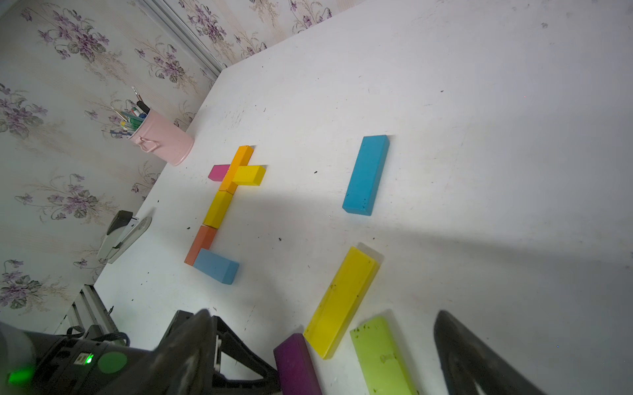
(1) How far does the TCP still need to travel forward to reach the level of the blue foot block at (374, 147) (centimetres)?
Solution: 19.1 centimetres
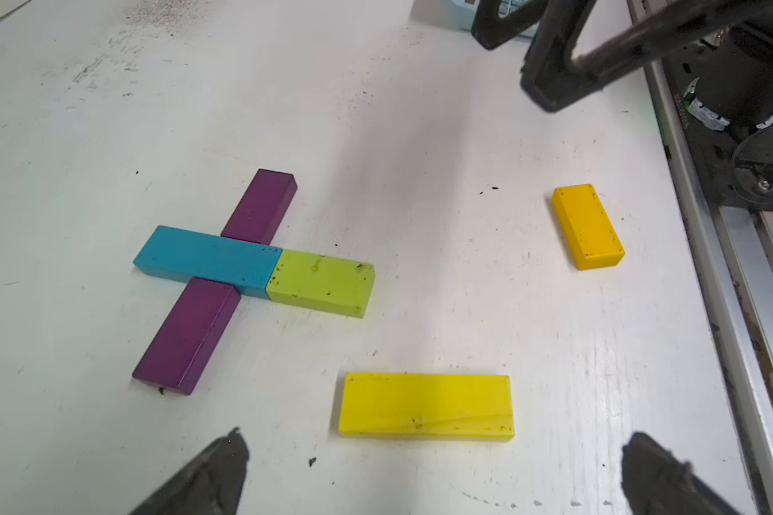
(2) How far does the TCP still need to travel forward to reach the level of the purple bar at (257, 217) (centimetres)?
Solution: 18.2 centimetres
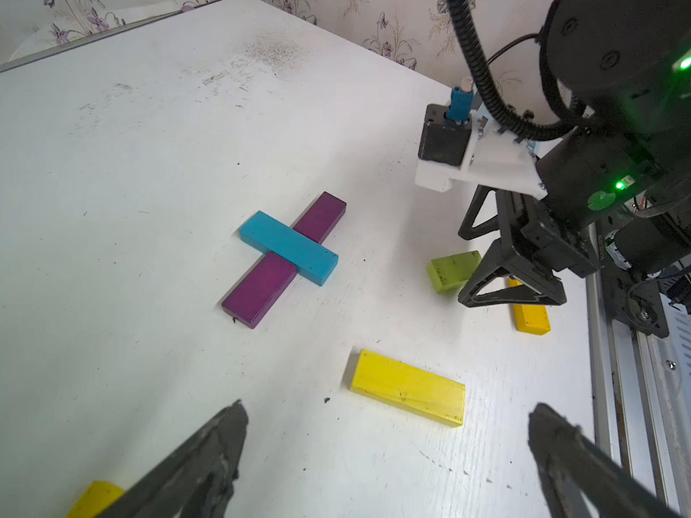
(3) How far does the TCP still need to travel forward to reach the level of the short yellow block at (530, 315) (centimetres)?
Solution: 17.0 centimetres
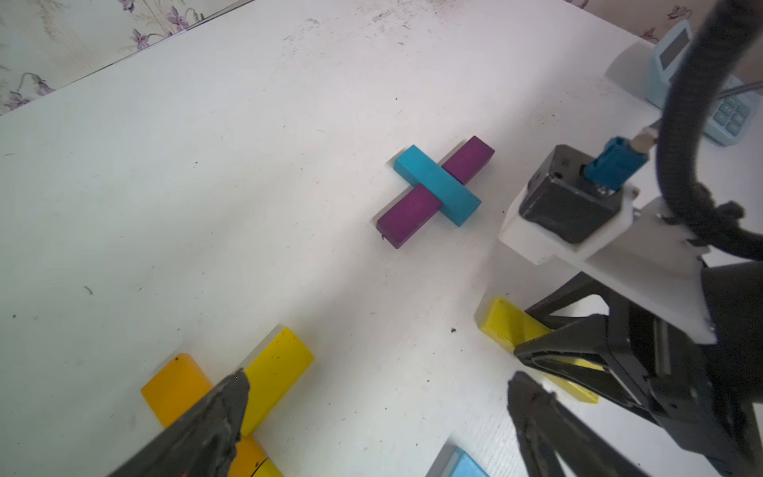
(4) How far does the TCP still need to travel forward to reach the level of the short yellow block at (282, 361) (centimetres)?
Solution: 6.9 centimetres
